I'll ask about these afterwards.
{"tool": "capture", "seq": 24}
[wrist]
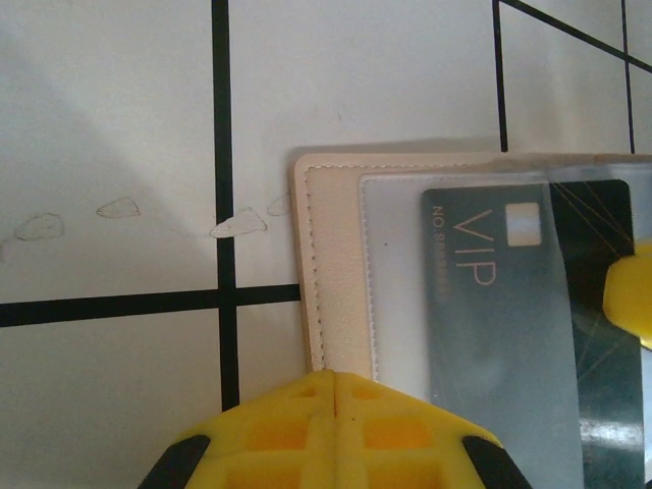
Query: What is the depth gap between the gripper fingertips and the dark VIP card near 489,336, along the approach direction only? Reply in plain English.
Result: Measured along the approach axis, the fingertips are short of the dark VIP card near 489,336 by 2.0 cm.
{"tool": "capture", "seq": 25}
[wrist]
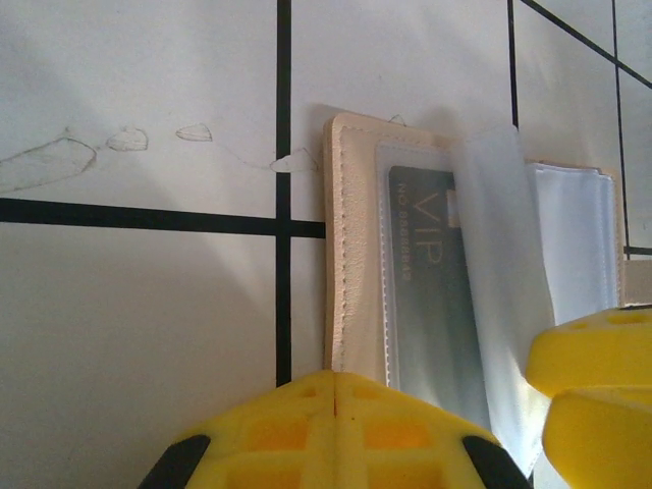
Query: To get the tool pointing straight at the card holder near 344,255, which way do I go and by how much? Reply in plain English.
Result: You point straight at the card holder near 344,255 after moving 0.3 cm right and 2.8 cm up.
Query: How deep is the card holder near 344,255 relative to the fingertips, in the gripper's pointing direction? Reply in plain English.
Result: In the pointing direction, the distance still to close between the jaws and the card holder near 344,255 is 1.6 cm.
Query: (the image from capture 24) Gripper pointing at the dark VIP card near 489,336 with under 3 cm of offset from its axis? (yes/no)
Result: No.
